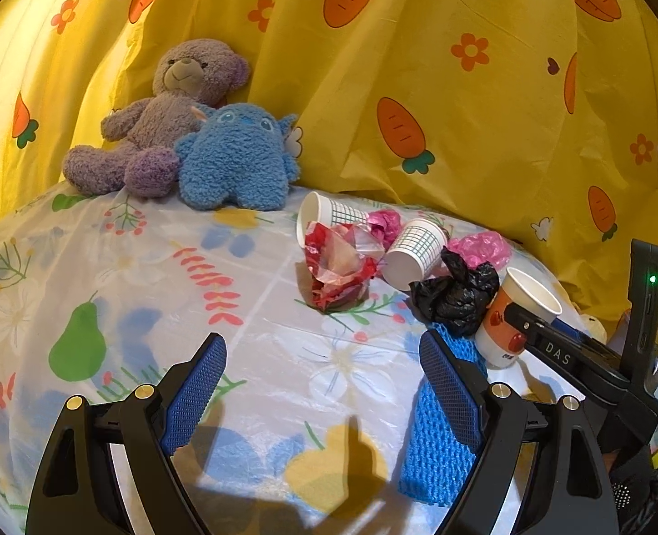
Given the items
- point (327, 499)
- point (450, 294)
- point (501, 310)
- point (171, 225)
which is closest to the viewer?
point (327, 499)

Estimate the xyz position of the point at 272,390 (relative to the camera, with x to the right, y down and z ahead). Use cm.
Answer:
(-3.9, 8.5, 17.6)

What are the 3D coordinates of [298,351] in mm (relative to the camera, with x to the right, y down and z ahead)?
(-24, 66, 209)

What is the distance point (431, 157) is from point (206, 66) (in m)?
0.464

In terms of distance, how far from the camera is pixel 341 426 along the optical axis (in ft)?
0.536

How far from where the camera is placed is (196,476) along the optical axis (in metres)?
0.110

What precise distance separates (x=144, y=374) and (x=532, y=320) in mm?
289

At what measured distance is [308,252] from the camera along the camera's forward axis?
26.5 cm

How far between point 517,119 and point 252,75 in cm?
50.5

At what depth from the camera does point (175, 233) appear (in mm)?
290

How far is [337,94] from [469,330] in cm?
36.0

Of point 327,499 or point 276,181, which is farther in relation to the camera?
point 276,181

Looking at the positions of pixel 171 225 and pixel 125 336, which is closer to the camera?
pixel 125 336

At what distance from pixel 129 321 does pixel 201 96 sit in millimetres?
430

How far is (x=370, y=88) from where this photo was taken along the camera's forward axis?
341mm

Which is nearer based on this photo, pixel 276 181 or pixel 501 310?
pixel 501 310

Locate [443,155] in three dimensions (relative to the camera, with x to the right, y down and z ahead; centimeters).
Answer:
(22.3, -21.7, 47.5)

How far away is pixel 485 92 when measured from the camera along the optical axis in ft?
1.183

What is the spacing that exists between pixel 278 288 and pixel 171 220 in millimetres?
174

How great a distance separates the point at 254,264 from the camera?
0.288m

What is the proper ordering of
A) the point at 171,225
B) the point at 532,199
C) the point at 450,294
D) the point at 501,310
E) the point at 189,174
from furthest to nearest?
the point at 532,199, the point at 189,174, the point at 171,225, the point at 450,294, the point at 501,310

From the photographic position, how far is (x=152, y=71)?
1.269 feet

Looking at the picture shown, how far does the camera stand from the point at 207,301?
0.743 ft
